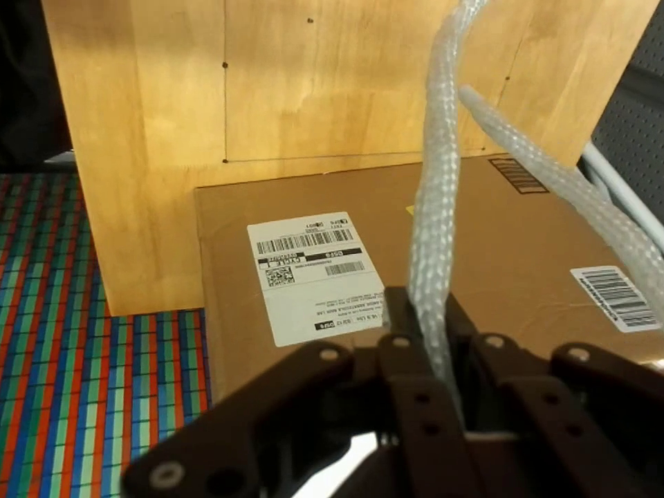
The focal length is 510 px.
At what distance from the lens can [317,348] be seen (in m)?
0.12

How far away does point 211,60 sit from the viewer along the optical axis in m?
0.46

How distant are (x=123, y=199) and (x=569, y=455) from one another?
20.71 inches

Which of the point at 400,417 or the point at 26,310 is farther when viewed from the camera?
the point at 26,310

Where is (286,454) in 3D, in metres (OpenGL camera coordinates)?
(-0.009, -0.043, -0.105)

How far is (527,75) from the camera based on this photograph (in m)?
0.56

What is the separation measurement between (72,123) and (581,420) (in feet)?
1.62

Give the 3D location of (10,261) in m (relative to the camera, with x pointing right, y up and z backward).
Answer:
(-0.643, -0.026, -1.010)

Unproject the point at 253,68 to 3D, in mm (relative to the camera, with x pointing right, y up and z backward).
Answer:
(-74, 169, -477)

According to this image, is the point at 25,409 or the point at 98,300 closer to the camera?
the point at 25,409

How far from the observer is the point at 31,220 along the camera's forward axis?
1.10 m

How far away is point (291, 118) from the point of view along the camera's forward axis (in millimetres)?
519

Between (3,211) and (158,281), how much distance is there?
726 millimetres

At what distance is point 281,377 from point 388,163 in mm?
500

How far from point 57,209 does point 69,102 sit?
788 mm

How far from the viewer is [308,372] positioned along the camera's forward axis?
113 millimetres

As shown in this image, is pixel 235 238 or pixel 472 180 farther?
pixel 472 180

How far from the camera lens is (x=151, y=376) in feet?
2.84

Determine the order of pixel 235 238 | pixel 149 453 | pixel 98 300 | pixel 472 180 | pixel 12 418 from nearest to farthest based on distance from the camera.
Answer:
pixel 149 453 → pixel 235 238 → pixel 472 180 → pixel 12 418 → pixel 98 300

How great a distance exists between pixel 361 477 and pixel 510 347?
0.06m

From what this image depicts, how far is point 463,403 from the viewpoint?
0.13 m

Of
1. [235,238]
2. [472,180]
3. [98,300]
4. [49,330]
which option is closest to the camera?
[235,238]

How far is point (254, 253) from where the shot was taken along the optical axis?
1.516ft
